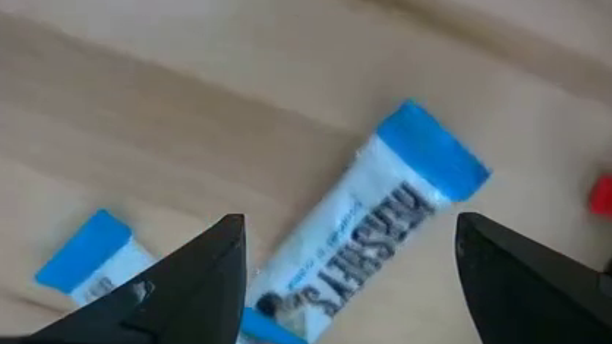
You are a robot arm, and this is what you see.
* **the light blue candy bar at (357, 242) offset from the gripper tips along pointing direction:** 0.03 m
* **Wrist-cam up/down from the gripper axis toward the light blue candy bar at (357, 242):** down
